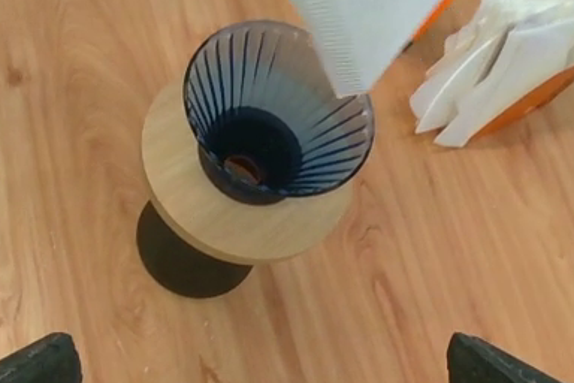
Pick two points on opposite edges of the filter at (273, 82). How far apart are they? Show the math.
Actual size: about 8.9 cm
Opposite edges: (263, 22), (294, 196)
Size in the image = sqrt((294 - 263)^2 + (196 - 22)^2) = 177 px
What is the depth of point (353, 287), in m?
0.514
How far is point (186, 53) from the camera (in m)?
0.530
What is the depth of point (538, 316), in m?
0.563
